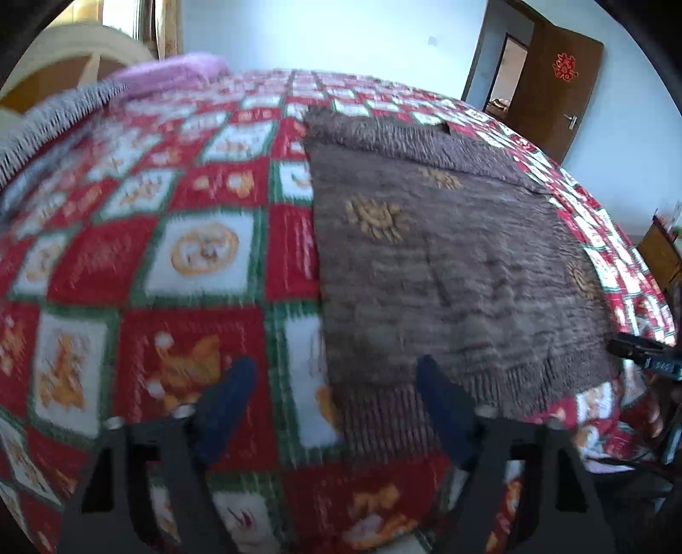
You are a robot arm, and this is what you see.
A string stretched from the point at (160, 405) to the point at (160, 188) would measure 20.8 cm.
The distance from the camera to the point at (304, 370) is 13.3 cm.
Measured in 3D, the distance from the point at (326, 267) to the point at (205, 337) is 8.7 cm.
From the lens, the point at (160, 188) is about 20.5 cm away.
